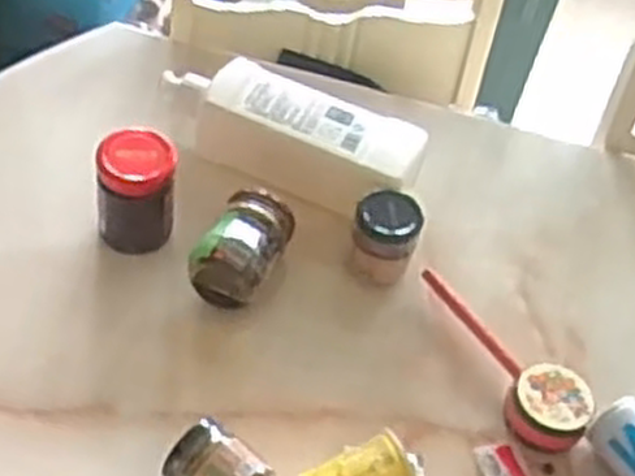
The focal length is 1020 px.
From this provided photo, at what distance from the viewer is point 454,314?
2.933 ft

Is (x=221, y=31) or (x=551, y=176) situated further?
(x=221, y=31)

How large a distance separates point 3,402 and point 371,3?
60.9cm

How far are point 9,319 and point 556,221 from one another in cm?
51.5

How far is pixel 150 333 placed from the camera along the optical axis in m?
0.860

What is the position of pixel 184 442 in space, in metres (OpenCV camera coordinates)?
(-0.096, 0.148, 0.731)

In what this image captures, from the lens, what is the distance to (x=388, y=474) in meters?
0.689

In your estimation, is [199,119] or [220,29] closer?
[199,119]

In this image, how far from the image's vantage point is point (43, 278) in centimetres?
88.9

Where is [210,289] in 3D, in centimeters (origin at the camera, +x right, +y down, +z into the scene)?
(-9.0, 4.3, 84.9)

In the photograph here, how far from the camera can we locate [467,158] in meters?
1.035

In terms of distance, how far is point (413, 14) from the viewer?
115.4 centimetres

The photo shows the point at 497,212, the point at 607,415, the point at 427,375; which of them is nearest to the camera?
the point at 607,415

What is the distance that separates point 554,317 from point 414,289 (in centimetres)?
12.6

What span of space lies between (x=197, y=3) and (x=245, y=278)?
42.2cm

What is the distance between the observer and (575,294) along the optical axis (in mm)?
937

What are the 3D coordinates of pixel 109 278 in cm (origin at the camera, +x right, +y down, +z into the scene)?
(-18.5, 3.6, 89.8)

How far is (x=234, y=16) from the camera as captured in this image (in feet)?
3.747

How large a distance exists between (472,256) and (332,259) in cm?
13.0

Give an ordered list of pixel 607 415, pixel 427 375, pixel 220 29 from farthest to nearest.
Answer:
pixel 220 29 > pixel 427 375 > pixel 607 415

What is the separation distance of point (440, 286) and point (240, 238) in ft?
0.597

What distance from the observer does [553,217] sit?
0.996 meters
